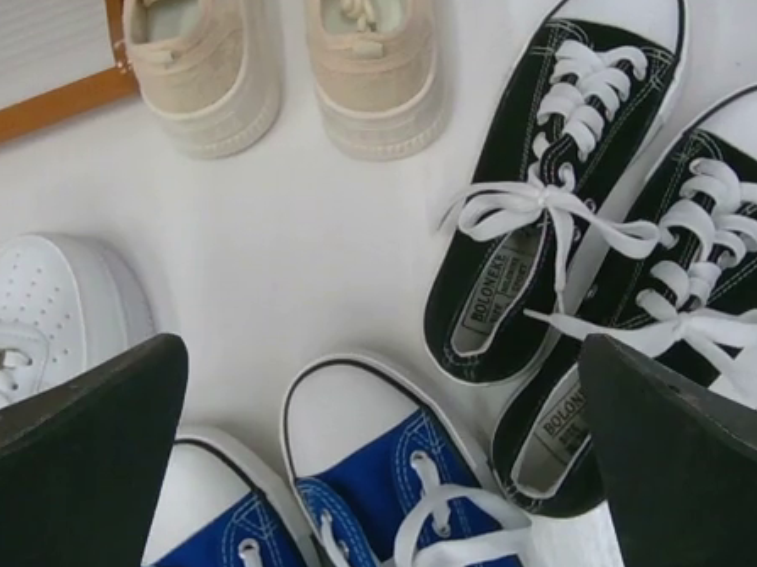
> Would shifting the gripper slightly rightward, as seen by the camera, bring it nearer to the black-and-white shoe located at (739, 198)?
Yes
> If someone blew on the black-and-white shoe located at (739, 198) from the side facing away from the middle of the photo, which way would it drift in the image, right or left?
Left
